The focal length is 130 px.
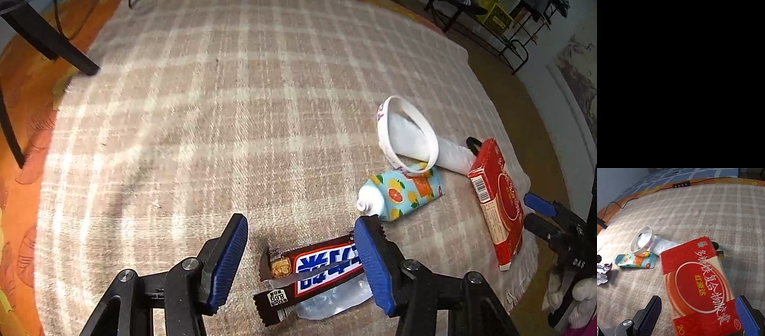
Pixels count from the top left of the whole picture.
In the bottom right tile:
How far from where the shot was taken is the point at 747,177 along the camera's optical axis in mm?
1068

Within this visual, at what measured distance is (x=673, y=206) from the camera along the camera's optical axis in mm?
345

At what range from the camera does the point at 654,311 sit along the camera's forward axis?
0.095 m

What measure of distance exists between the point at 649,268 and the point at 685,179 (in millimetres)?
548

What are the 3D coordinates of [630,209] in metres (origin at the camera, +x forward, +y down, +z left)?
(0.460, -0.172, 0.204)

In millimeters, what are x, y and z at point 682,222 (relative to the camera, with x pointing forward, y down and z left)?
(279, -65, -3)

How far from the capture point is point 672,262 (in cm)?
17.4

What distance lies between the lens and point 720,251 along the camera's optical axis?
6.66 inches

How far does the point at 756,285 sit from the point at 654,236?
0.692ft

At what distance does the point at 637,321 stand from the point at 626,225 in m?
0.355

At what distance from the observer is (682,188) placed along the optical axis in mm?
404

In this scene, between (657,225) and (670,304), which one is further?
(657,225)

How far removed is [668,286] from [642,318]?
7.9 cm

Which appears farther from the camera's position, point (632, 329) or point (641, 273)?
point (641, 273)

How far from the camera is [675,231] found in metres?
0.267

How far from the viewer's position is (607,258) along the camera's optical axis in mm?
298

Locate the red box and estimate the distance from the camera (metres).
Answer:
(699, 289), 0.140 metres

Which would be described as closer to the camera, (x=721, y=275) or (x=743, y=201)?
(x=721, y=275)
